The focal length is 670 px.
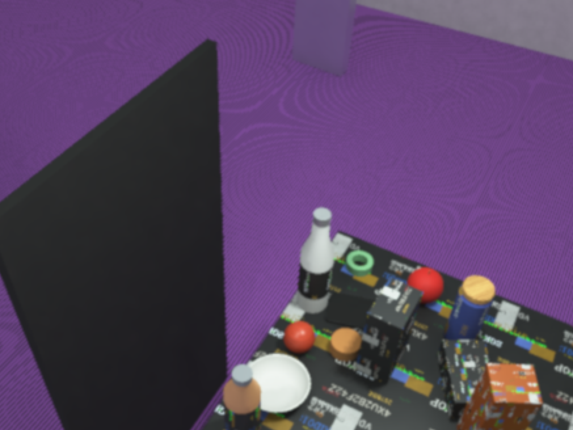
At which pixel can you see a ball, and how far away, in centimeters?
(299, 337), 116.5 centimeters

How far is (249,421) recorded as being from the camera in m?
1.021

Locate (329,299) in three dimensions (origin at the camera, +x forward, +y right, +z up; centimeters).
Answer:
(128.5, 8.3, -16.2)

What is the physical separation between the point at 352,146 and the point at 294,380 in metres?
1.927

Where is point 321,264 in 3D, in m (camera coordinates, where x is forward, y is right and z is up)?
(1.174, 0.062, -0.086)

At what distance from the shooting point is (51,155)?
2.809 metres

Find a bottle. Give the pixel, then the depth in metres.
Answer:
[316,265], 1.175 metres

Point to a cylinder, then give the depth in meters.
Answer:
[345,345], 1.187 meters

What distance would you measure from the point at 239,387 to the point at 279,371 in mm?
198

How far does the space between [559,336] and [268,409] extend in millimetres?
589

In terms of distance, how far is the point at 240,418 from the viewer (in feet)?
3.313

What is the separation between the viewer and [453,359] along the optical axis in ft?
3.754

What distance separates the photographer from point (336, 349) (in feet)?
3.870

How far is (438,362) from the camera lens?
119.5 cm

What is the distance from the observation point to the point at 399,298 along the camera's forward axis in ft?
3.581

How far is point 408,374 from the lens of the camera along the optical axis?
1.178 meters
